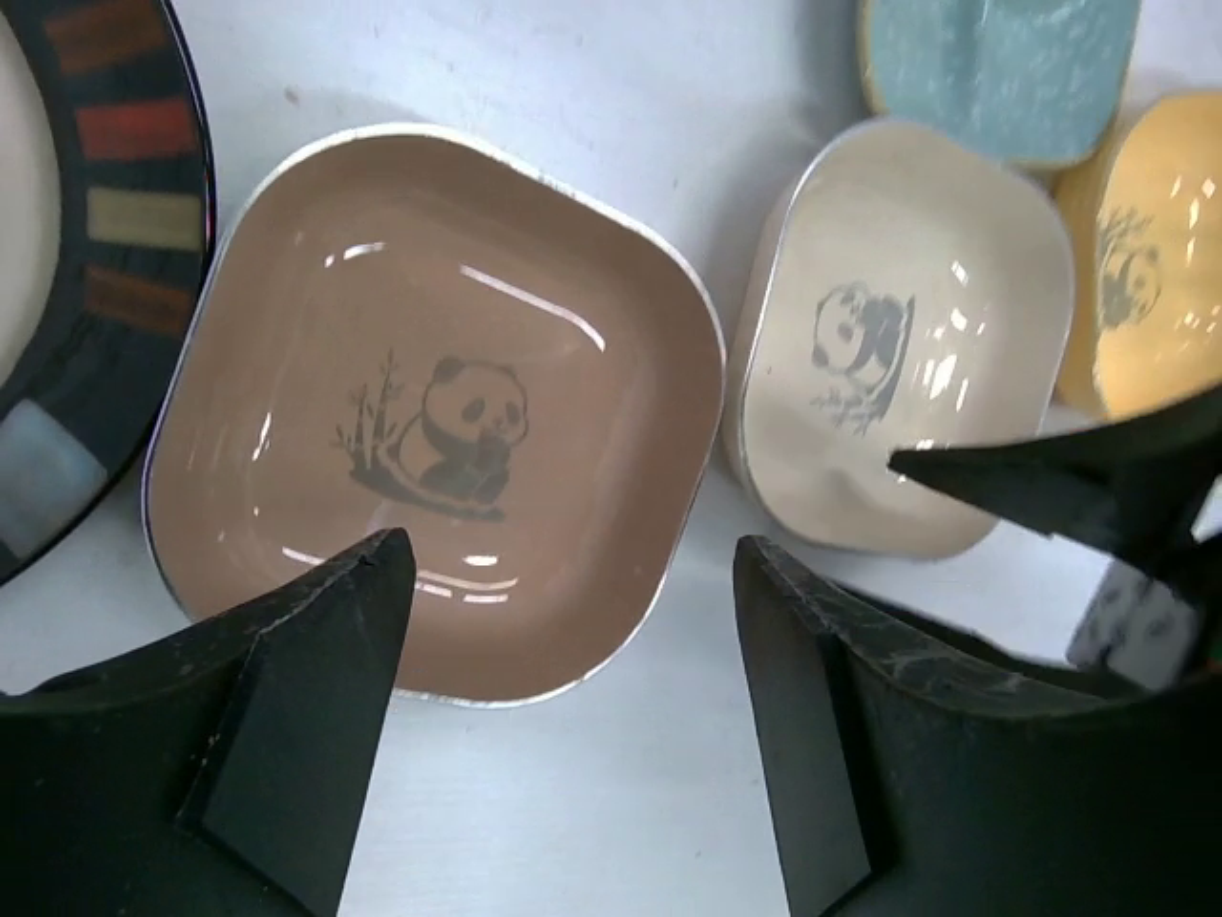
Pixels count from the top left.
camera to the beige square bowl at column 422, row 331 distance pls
I'd say 8.8 inches.
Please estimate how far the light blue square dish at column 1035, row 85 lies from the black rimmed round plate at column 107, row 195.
Around 12.8 inches.
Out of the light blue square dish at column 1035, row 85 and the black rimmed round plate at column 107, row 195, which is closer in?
It's the black rimmed round plate.
